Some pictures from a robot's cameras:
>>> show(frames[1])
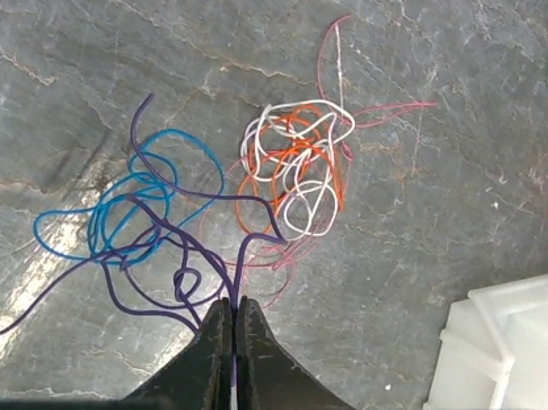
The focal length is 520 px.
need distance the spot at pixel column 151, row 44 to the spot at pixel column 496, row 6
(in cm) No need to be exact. The distance is about 28 centimeters.
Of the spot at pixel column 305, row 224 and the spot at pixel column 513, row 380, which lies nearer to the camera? The spot at pixel column 305, row 224 is nearer the lens.
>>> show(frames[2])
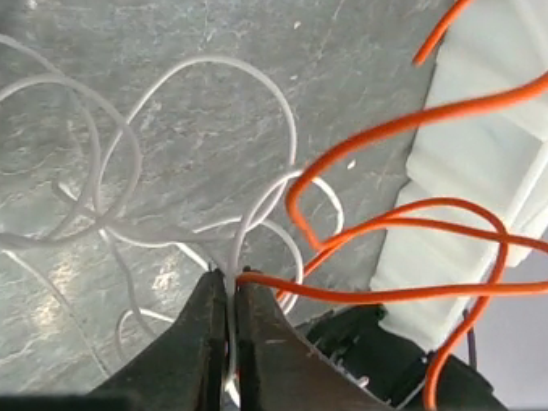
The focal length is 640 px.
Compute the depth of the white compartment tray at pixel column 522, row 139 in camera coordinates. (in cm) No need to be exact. It's about 33 centimeters away.
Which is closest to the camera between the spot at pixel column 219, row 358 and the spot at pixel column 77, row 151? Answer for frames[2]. Looks like the spot at pixel column 219, row 358.
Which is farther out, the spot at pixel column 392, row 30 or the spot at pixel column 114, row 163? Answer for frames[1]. Looks like the spot at pixel column 392, row 30.
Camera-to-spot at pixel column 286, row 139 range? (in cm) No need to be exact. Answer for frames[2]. Its depth is about 28 centimeters.
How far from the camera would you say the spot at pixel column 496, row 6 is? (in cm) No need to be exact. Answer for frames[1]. Depth: 42 centimeters.
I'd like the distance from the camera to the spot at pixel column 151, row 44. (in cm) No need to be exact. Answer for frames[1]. Looks like 29 centimeters.
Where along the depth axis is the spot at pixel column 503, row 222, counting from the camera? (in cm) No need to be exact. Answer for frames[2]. The depth is 37 centimeters.
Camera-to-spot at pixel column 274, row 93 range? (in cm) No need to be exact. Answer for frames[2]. Maybe 25 centimeters.
